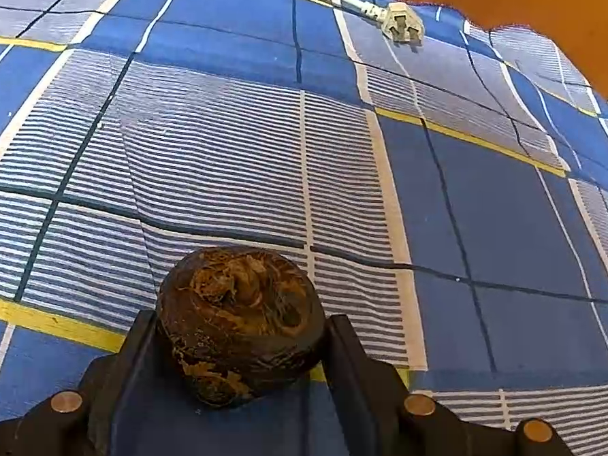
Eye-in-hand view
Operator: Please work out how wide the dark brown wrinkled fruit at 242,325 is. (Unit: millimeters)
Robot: Looks like 43 mm.
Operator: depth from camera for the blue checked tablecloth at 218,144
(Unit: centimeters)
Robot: Looks like 18.2 cm.
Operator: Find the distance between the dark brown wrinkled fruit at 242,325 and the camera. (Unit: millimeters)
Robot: Around 101 mm.
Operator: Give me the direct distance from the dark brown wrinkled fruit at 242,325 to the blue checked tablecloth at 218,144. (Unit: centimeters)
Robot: My estimate is 10.0 cm.
